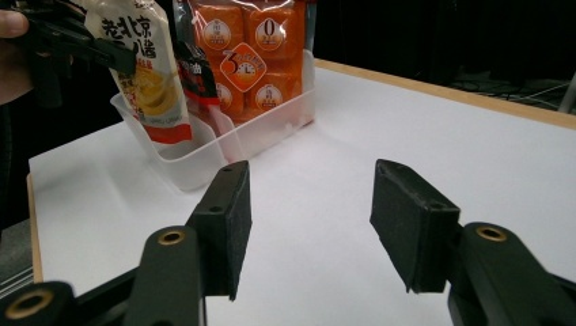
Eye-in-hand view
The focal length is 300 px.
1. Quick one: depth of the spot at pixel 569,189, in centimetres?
26.1 centimetres.
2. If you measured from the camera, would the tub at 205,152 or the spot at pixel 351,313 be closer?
The spot at pixel 351,313.
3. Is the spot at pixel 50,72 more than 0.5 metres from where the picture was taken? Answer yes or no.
No.
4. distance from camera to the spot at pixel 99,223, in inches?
12.5 inches.
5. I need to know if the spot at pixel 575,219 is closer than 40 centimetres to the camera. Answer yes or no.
Yes.
